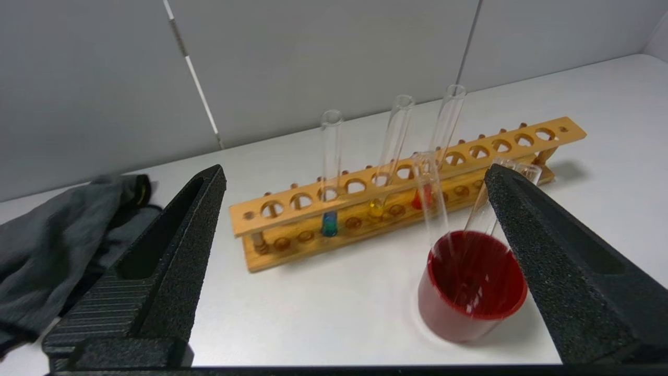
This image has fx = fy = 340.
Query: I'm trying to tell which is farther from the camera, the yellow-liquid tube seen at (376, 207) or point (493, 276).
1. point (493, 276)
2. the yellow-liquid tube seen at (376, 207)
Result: 2. the yellow-liquid tube seen at (376, 207)
